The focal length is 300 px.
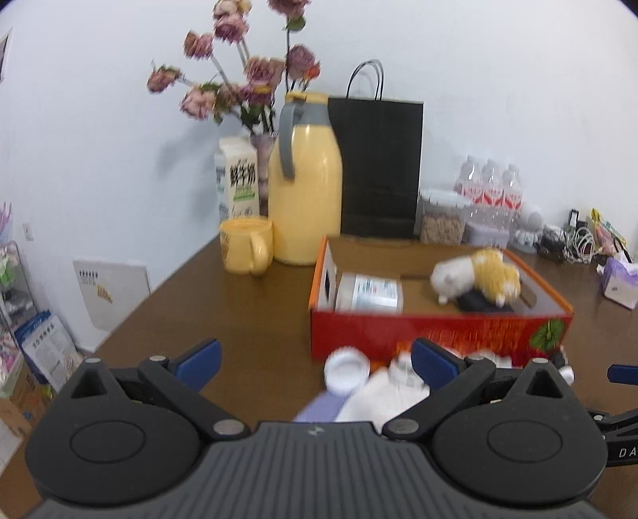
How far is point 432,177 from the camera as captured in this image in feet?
2.298

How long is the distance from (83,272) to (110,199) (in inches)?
14.79

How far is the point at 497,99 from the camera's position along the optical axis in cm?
58.7

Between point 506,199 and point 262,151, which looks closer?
point 262,151

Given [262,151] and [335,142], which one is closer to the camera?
[335,142]

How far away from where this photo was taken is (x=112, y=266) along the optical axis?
0.902 meters

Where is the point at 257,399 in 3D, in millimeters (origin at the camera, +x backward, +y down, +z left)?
(-262, 127, 58)

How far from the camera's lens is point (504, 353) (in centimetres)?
28.6

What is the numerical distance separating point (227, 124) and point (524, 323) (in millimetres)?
769

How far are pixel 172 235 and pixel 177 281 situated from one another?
17.06 inches

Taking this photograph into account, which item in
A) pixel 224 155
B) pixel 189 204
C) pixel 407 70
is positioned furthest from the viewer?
pixel 189 204

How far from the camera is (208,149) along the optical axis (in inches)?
28.66

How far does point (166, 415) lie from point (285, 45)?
2.633 ft

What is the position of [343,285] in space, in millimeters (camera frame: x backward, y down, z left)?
(-377, 23, -34)

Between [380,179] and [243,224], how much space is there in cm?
30.4

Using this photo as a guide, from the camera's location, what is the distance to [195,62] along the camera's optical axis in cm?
62.6

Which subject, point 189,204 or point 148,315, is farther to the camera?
point 189,204

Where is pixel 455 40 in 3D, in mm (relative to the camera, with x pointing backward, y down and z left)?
(-538, -580, -355)

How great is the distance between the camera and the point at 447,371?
0.326 feet

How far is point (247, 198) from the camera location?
1.982 feet

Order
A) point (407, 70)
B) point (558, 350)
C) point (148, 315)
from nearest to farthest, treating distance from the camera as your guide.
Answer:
1. point (558, 350)
2. point (148, 315)
3. point (407, 70)

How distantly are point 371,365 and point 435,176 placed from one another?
0.576 meters

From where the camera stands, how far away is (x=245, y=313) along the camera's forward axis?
0.399 meters
